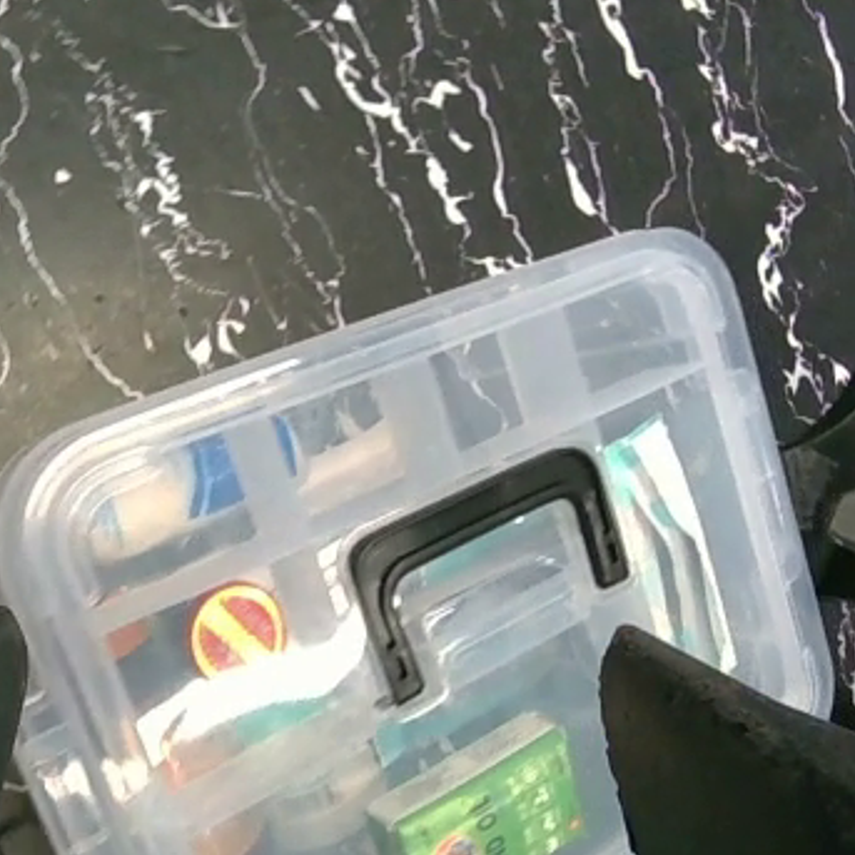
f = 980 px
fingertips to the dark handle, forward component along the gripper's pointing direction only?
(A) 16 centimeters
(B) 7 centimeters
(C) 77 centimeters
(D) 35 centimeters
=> (B)
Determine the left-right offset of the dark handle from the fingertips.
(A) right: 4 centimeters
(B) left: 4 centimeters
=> (A)
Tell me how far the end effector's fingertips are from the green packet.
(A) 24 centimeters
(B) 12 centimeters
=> (B)
